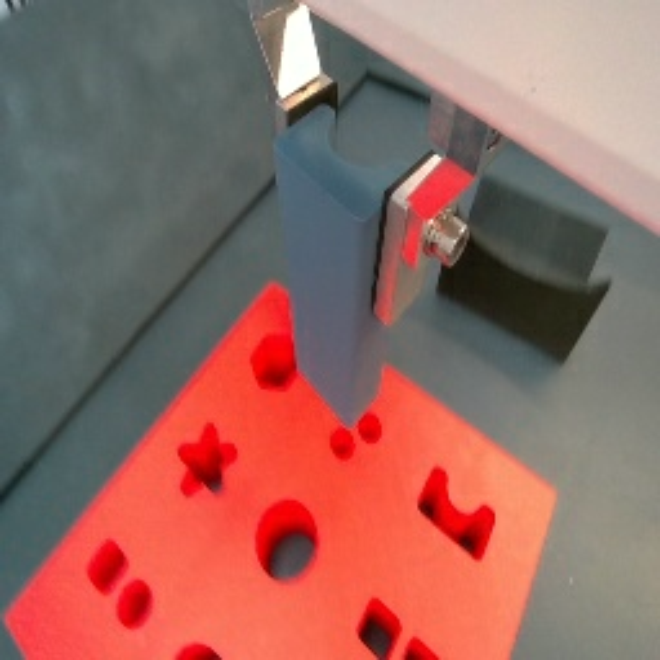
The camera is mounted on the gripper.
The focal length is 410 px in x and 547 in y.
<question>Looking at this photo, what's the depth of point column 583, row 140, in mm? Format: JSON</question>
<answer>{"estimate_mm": 61}</answer>
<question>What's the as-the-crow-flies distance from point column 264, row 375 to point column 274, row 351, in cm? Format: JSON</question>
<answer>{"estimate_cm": 1.7}</answer>
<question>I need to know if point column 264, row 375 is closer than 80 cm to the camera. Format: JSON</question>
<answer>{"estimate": true}</answer>
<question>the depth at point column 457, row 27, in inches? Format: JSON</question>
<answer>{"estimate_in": 2.7}</answer>
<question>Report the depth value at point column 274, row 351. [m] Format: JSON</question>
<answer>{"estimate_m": 0.314}</answer>
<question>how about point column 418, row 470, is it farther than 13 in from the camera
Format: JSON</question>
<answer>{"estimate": false}</answer>
